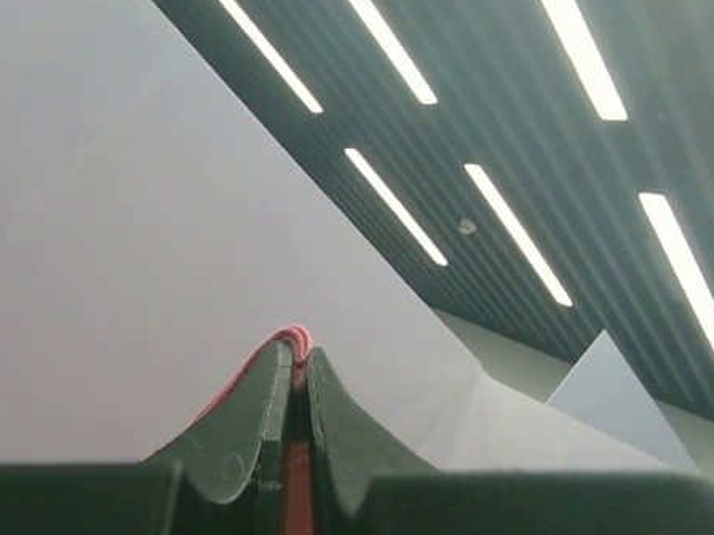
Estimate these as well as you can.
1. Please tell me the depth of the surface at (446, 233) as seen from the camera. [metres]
4.68 m
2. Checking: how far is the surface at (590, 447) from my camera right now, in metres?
1.10 m
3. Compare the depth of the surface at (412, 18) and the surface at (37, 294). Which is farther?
The surface at (412, 18)
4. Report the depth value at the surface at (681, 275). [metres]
3.64 m
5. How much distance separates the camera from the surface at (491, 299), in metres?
4.97 m
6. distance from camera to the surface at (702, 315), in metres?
3.79 m
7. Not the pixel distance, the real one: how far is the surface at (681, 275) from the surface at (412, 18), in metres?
2.05 m
